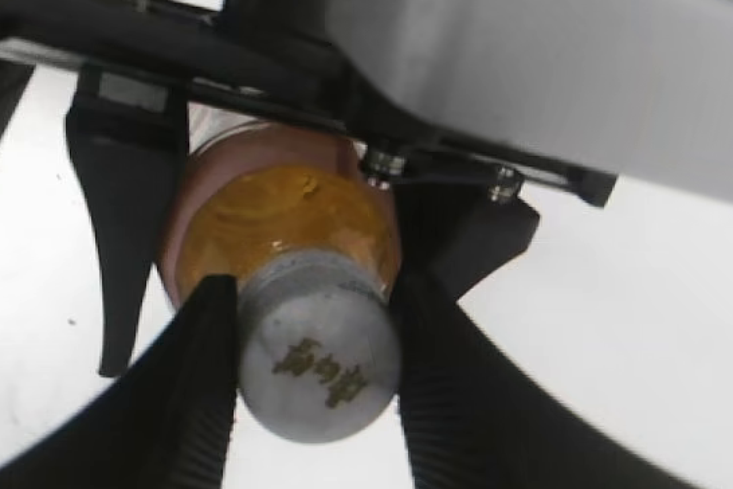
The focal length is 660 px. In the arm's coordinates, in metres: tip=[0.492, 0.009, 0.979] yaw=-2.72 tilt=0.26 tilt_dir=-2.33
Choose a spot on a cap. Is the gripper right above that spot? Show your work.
Cap: at (318, 358)
Going straight down, the gripper lands at: (321, 330)
Gap right in the picture ≈ -0.004 m
Gap up in the picture ≈ 0.003 m
Picture right, in the arm's axes = (cos(yaw), sin(yaw)) = (cos(-2.72), sin(-2.72)) = (-0.912, -0.409)
Picture up, in the arm's axes = (-sin(yaw), cos(yaw)) = (0.409, -0.912)
Move = gap right * picture right + gap up * picture up = -0.004 * (-0.912, -0.409) + 0.003 * (0.409, -0.912) = (0.005, -0.001) m
Target = tip + move = (0.492, 0.009) + (0.005, -0.001) = (0.497, 0.008) m
Distance to move = sqrt(0.005^2 + (-0.001)^2) = 0.005 m
Lined up (within 0.02 m)? 0.005 < 0.02, so yes
